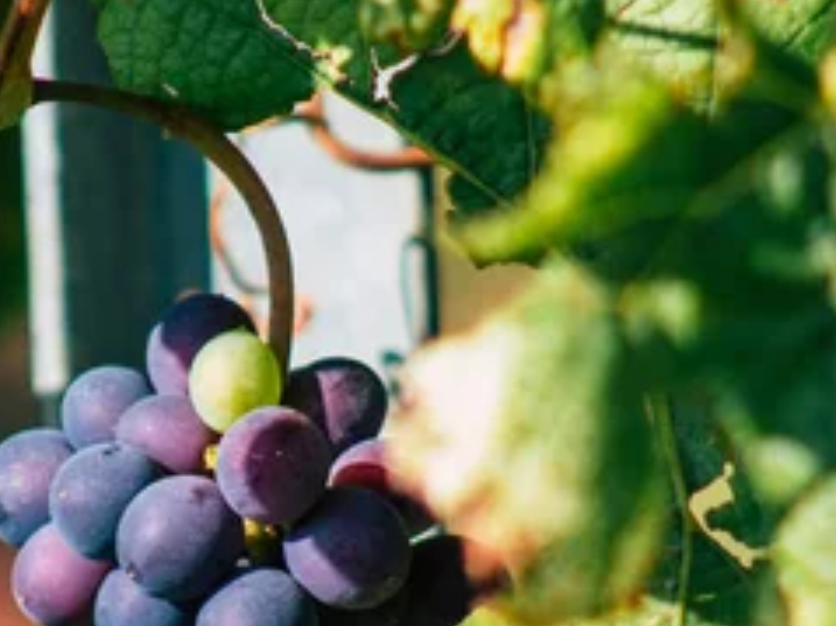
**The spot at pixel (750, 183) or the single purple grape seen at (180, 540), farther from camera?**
The single purple grape seen at (180, 540)

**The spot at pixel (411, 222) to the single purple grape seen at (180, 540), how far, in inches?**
4 in

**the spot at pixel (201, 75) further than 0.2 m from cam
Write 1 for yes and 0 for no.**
1

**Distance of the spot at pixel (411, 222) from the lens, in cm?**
47 cm

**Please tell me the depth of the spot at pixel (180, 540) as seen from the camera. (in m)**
0.40 m

